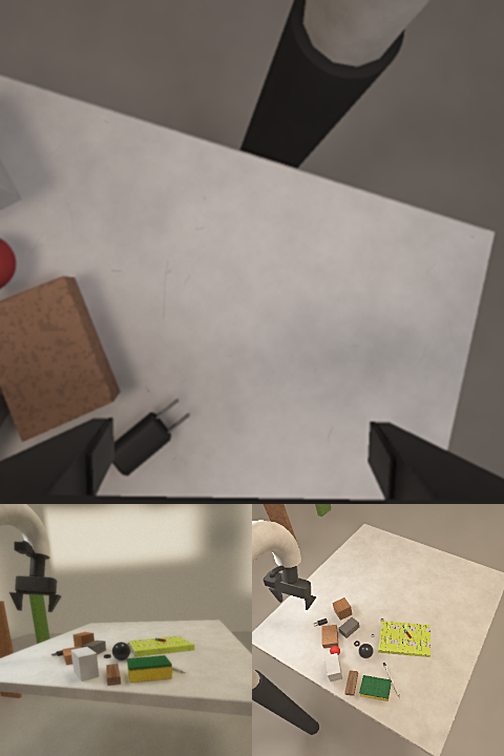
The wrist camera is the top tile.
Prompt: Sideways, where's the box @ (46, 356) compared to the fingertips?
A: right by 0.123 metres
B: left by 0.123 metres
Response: B: left by 0.123 metres

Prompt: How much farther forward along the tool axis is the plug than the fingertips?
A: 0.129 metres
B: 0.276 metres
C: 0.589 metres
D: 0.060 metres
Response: A: 0.129 metres

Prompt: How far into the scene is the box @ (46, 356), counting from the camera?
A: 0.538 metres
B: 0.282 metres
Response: B: 0.282 metres

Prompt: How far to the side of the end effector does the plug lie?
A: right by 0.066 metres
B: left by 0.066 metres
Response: B: left by 0.066 metres

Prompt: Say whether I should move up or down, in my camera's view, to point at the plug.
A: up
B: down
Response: B: down

